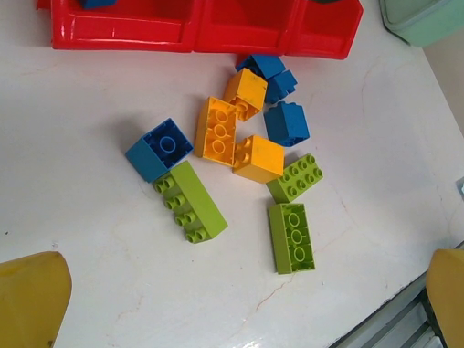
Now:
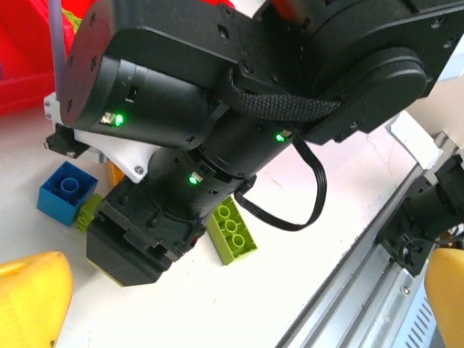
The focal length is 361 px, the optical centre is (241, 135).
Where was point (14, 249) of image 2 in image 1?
[95, 189]
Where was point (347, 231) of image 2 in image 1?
[395, 278]
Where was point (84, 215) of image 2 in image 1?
[171, 179]
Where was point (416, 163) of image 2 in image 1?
out of view
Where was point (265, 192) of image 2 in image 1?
[331, 210]
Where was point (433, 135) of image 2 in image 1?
out of view
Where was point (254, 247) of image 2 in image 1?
[312, 266]
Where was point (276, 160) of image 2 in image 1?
[349, 181]
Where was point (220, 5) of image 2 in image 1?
moved
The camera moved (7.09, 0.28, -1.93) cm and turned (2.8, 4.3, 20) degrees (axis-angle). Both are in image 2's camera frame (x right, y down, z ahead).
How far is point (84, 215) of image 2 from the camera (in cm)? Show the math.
In image 1: (171, 179)
Lens distortion: small
Corrected for the turn = (171, 179) rotated by (-2.8, -4.3, -20) degrees = (165, 224)
Disparity in x = 165 - 84 = 81 px
Pixels from centre = 165 - 241 = -76 px
Depth = (focal length × move right - pixels from centre × move ahead) / disparity = (361 × 7.09 - (-76) × (-1.93)) / 81 = (2559.49 - 146.68) / 81 = 2412.81 / 81 = 29.8 cm
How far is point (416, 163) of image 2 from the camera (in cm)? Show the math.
In image 1: out of view, so can't triangulate
Depth ≈ 64.2 cm
